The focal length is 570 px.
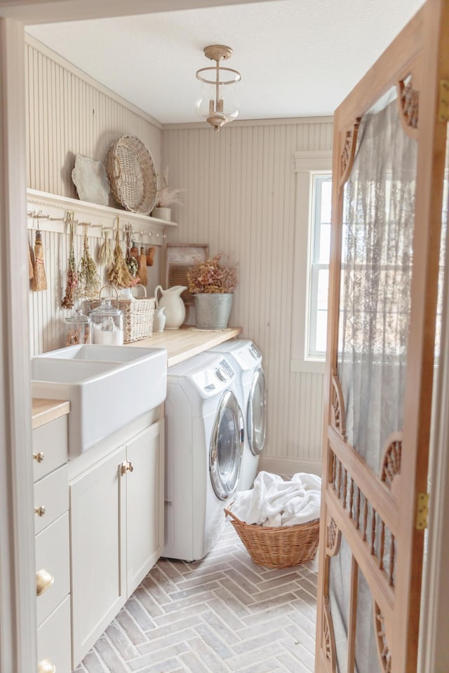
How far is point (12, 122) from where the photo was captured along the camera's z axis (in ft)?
4.03

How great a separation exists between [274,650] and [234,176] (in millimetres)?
3009

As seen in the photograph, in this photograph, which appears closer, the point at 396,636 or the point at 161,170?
the point at 396,636

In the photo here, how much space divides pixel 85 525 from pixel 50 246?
1400 millimetres

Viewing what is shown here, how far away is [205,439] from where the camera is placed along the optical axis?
9.07 ft

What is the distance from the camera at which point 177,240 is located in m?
4.27

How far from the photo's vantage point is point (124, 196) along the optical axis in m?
3.38

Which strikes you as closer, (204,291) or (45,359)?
(45,359)

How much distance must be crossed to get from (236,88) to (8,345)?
2.51 metres

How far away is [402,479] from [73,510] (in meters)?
1.23

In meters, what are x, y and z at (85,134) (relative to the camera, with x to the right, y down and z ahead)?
(-0.75, -1.10, 3.10)

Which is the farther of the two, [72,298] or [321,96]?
[321,96]

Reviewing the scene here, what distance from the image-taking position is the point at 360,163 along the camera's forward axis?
1.54 m

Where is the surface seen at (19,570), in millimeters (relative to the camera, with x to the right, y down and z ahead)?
(-475, 541, 1316)

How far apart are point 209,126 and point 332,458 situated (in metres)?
2.97

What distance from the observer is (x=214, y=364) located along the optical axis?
3.12 m

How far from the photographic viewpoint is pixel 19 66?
4.04 feet

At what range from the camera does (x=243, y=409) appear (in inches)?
138

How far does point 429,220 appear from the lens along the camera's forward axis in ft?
3.34

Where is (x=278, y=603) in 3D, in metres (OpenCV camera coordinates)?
(0.25, 1.23, 2.63)

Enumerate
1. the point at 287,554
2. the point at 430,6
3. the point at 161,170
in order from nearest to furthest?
1. the point at 430,6
2. the point at 287,554
3. the point at 161,170

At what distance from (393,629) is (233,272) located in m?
3.09

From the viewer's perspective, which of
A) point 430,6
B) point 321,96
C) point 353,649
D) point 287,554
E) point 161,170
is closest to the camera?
point 430,6
